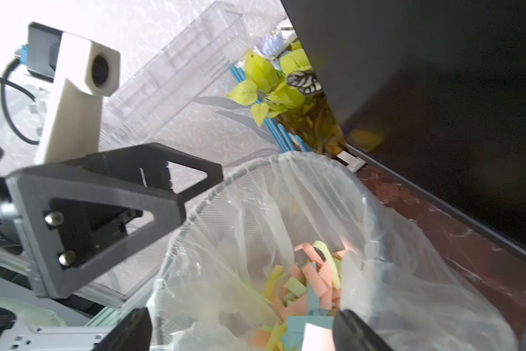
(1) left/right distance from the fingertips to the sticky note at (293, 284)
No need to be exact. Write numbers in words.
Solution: Eighty-three millimetres right.
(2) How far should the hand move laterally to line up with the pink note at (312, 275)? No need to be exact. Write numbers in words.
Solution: One hundred twelve millimetres right.
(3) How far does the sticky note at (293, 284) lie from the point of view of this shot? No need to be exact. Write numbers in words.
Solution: Three hundred seventy-five millimetres.
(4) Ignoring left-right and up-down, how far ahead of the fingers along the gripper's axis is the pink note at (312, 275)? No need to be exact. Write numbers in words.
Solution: Two hundred twelve millimetres.
